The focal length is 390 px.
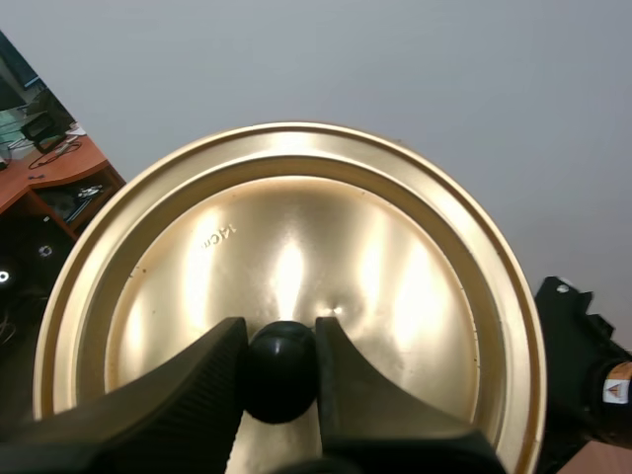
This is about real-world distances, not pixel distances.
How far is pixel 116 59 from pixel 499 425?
440 millimetres

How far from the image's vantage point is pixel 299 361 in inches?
4.47

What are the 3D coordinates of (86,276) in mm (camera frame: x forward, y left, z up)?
(134, 83, -14)

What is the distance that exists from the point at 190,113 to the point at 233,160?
0.996ft

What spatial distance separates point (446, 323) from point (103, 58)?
1.375 ft

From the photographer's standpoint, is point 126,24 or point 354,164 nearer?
point 354,164

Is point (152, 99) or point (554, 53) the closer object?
point (554, 53)

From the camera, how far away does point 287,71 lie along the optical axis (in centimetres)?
35.1

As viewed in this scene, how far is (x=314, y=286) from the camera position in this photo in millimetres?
142

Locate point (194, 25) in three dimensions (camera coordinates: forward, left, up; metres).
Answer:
(0.340, 0.115, 0.189)

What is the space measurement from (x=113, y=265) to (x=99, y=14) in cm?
33.3

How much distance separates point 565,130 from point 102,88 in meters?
0.461

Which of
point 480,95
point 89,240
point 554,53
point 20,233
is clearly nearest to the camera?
point 89,240

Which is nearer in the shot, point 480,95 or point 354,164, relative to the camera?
point 354,164

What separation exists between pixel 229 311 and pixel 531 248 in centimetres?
40.2

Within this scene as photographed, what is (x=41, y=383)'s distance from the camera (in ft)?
0.408

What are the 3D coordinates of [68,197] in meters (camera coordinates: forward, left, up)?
(2.449, 1.638, 0.246)

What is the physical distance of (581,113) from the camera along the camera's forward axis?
318mm

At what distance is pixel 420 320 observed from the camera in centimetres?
13.9

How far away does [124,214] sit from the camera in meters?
0.139

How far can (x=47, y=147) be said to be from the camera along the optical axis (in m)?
2.401

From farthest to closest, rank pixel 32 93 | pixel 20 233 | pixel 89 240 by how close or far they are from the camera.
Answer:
pixel 32 93, pixel 20 233, pixel 89 240

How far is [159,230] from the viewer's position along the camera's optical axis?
0.146 metres
